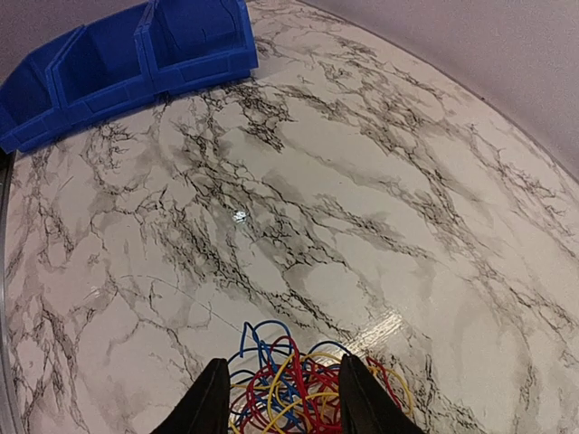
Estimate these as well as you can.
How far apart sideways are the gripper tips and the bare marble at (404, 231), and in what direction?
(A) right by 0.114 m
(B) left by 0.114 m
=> A
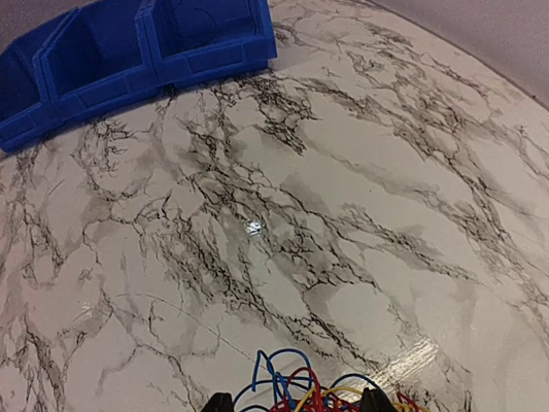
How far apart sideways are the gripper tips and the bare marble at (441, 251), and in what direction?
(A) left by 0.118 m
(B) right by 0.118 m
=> B
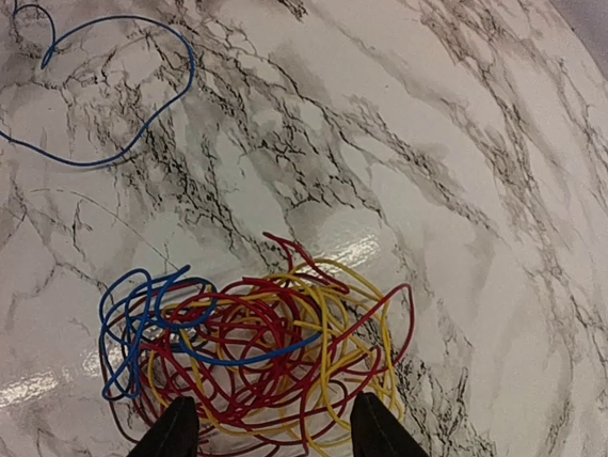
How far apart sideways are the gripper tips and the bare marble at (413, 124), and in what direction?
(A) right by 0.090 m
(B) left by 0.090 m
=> A
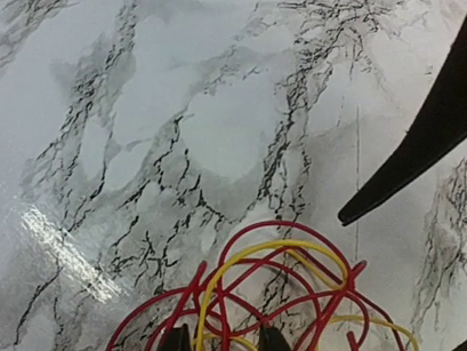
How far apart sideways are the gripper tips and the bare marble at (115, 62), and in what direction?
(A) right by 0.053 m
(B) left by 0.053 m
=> B
